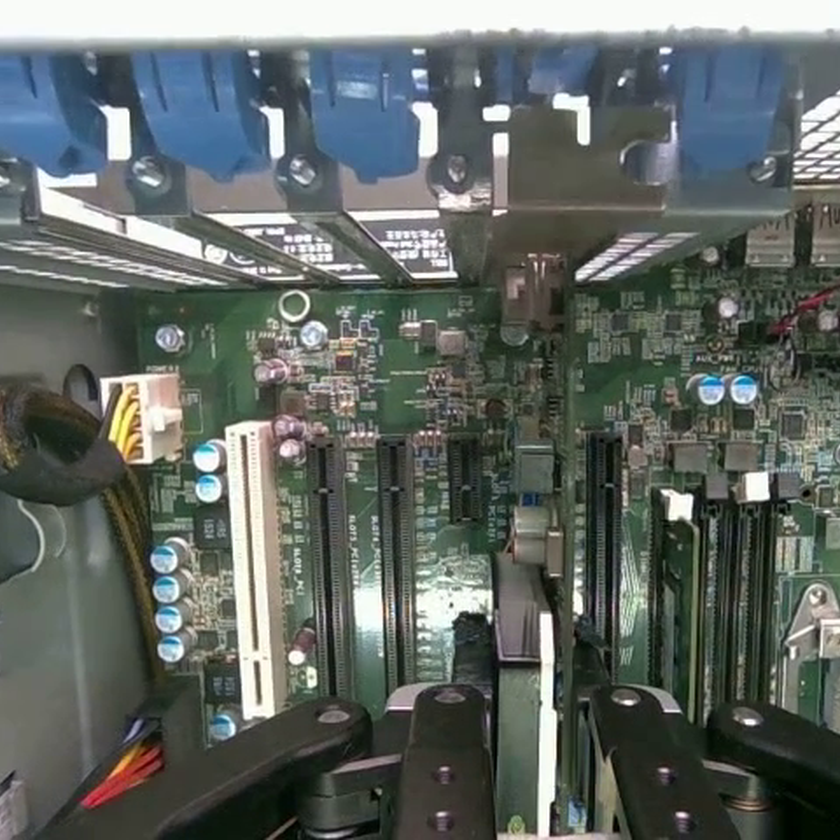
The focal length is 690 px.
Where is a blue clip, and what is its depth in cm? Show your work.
Position in the image: (196, 105)
Opposite edges: (147, 124), (255, 99)
Apparent size = sqrt((255 - 147)^2 + (124 - 99)^2) = 111 px
Actual size: about 1.2 cm
Distance from the camera = focal length * actual size / apparent size = 690 * 1.2 / 111 = 7.5 cm
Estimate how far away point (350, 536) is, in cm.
20.7
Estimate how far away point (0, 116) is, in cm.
7.7
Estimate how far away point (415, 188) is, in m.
0.092
